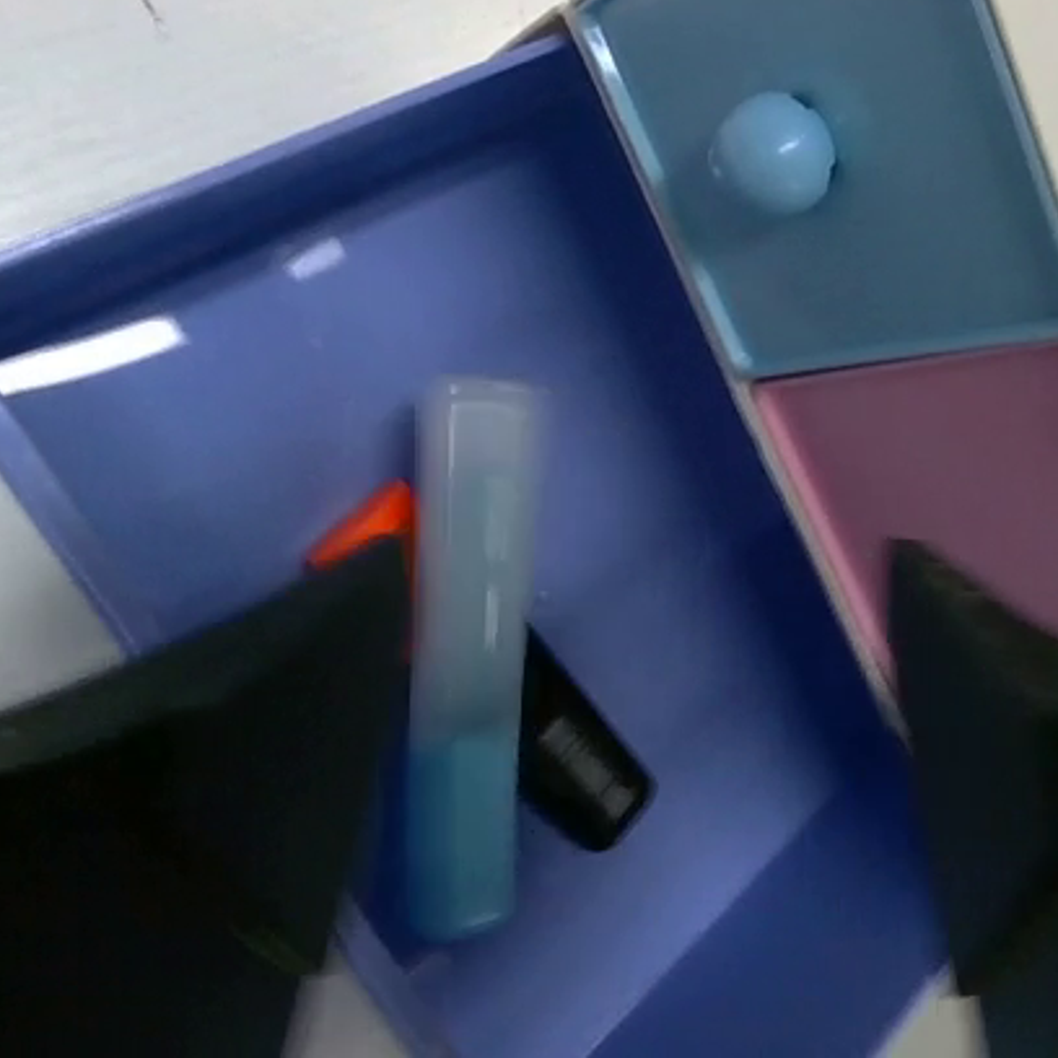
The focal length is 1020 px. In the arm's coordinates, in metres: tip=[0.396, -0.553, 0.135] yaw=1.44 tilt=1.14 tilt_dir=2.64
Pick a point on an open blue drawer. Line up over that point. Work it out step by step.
Open blue drawer: at (182, 372)
Spot straight below the gripper: (370, 563)
Offset right in the image ≈ -0.042 m
Offset up in the image ≈ 0.039 m
Image right, in the arm's axes = (cos(yaw), sin(yaw)) = (cos(1.44), sin(1.44)) = (0.130, 0.991)
Image up, in the arm's axes = (-sin(yaw), cos(yaw)) = (-0.991, 0.130)
Move = offset right * image right + offset up * image up = -0.042 * (0.130, 0.991) + 0.039 * (-0.991, 0.130) = (-0.044, -0.037) m
Goal = tip + move = (0.396, -0.553) + (-0.044, -0.037) = (0.352, -0.590) m
Distance to move = sqrt((-0.044)^2 + (-0.037)^2) = 0.057 m
Lined up before the move (within 0.02 m)? 0.057 >= 0.02, so no
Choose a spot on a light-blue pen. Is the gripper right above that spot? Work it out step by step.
Light-blue pen: at (462, 696)
Spot straight below the gripper: (370, 563)
Offset right in the image ≈ 0.010 m
Offset up in the image ≈ -0.028 m
Image right, in the arm's axes = (cos(yaw), sin(yaw)) = (cos(1.44), sin(1.44)) = (0.130, 0.991)
Image up, in the arm's axes = (-sin(yaw), cos(yaw)) = (-0.991, 0.130)
Move = offset right * image right + offset up * image up = 0.010 * (0.130, 0.991) + (-0.028) * (-0.991, 0.130) = (0.029, 0.006) m
Goal = tip + move = (0.396, -0.553) + (0.029, 0.006) = (0.425, -0.547) m
Distance to move = sqrt(0.029^2 + 0.006^2) = 0.030 m
Lined up (within 0.02 m)? 0.030 >= 0.02, so no
